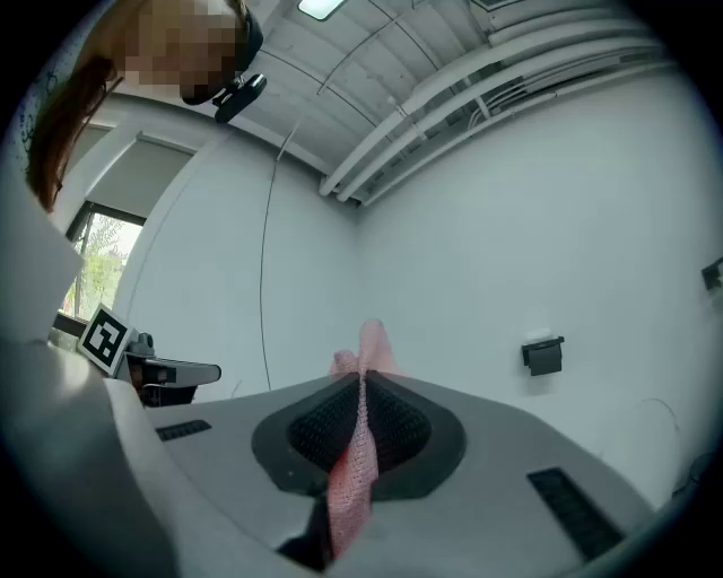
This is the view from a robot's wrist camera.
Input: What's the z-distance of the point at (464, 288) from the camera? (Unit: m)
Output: It's roughly 0.854 m from the lens.
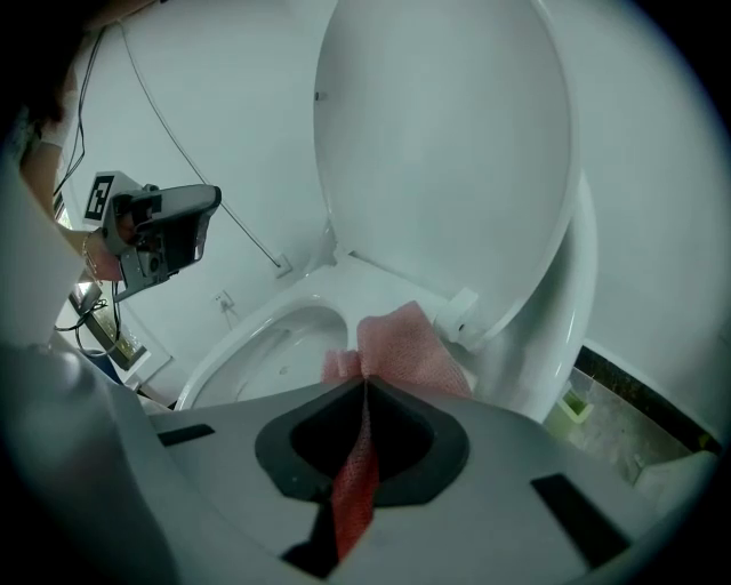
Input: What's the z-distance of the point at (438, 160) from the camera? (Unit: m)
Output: It's roughly 0.104 m from the lens.
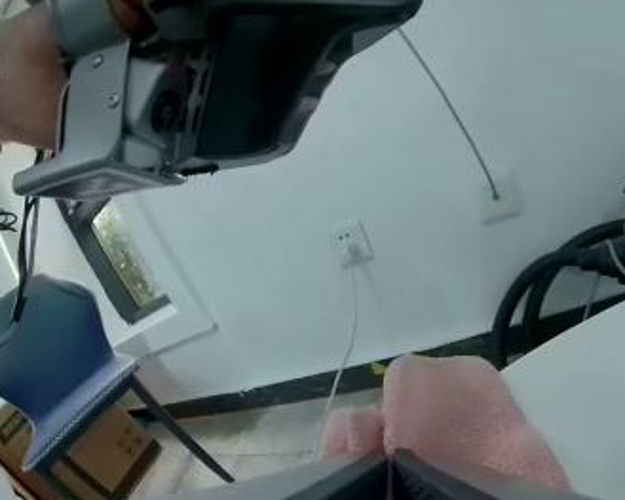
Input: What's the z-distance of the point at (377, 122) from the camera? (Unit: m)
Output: It's roughly 0.595 m from the lens.
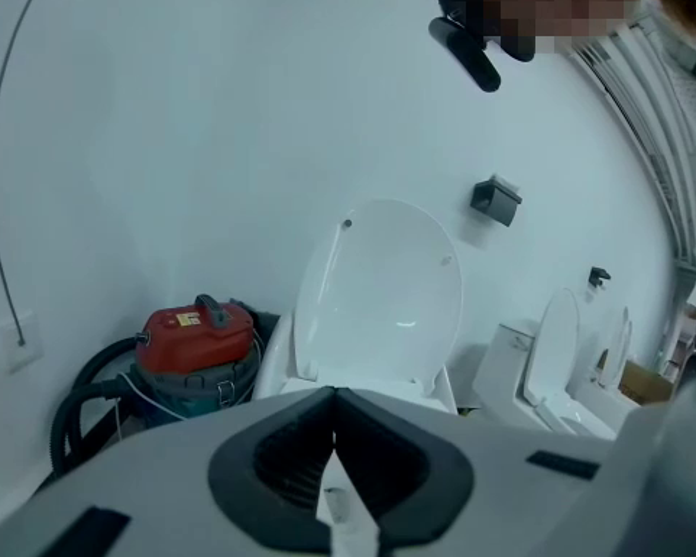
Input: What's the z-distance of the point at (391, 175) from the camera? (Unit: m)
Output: It's roughly 0.755 m from the lens.
